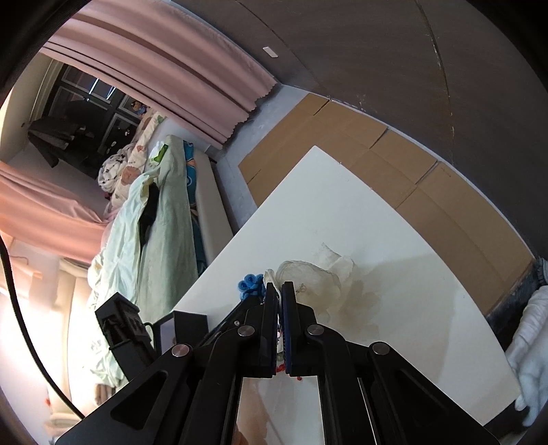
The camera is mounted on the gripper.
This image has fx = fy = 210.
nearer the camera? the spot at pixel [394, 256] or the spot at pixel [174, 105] Going with the spot at pixel [394, 256].
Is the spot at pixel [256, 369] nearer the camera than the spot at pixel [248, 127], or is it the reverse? The spot at pixel [256, 369] is closer.
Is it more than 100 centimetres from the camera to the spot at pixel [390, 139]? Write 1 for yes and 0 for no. 0
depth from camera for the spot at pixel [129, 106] Around 164.4 centimetres.
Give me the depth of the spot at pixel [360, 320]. 16.4 centimetres or so.
